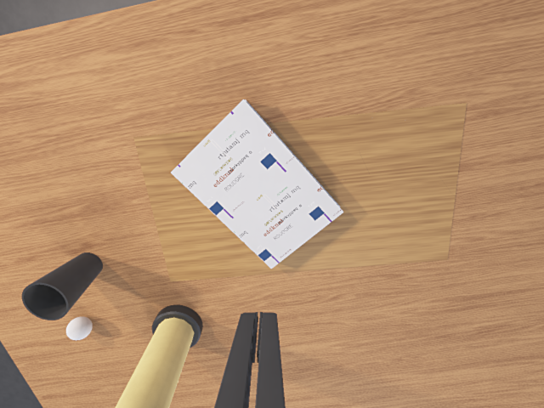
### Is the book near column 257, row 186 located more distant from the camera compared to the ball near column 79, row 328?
No.

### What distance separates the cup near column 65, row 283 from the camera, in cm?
Approx. 40.9 centimeters.

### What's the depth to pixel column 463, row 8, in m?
Approx. 0.364 meters.

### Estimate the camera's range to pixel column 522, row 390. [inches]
Approx. 23.1 inches.

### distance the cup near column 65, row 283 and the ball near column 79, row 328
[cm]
Approx. 15.1 centimeters.

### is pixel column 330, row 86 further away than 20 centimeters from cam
Yes.

